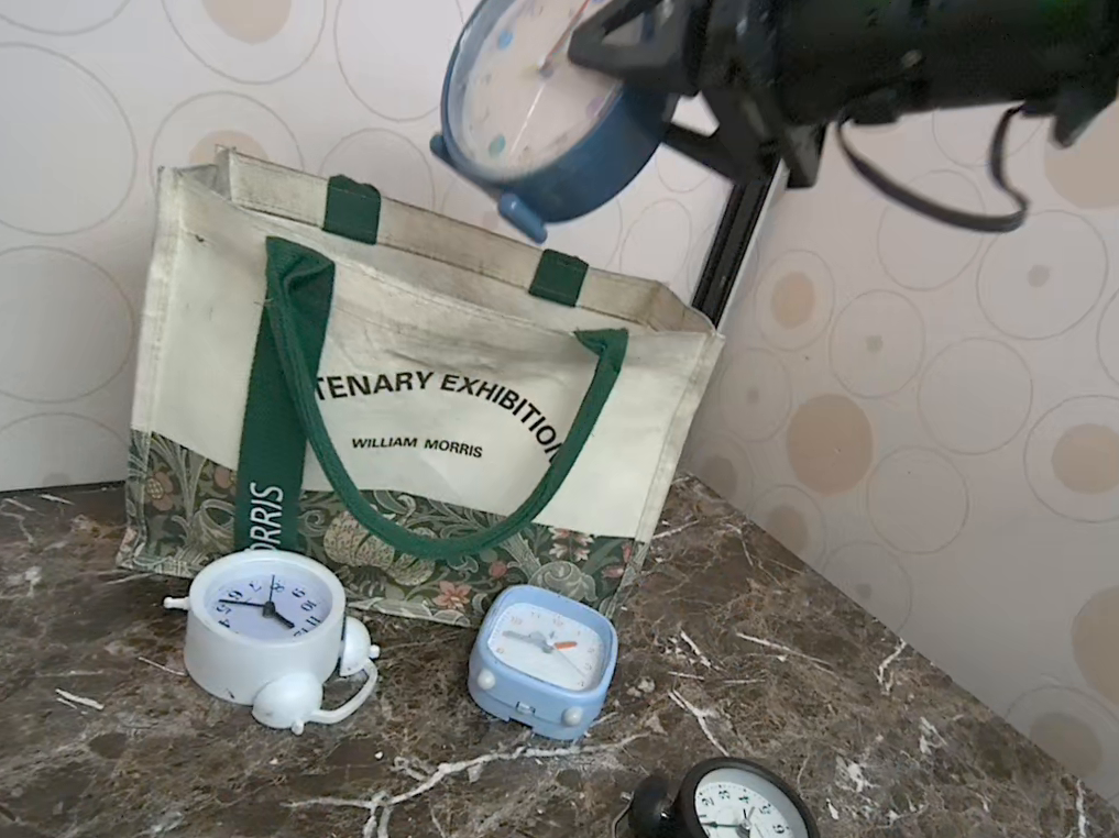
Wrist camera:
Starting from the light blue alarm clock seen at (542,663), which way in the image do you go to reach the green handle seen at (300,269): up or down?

up

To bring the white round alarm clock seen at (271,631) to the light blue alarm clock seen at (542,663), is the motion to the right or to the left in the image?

right

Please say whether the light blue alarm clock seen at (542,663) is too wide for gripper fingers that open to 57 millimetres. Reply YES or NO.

YES.

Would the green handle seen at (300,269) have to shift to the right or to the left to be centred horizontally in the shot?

right

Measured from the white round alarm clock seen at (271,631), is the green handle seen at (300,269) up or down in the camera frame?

up

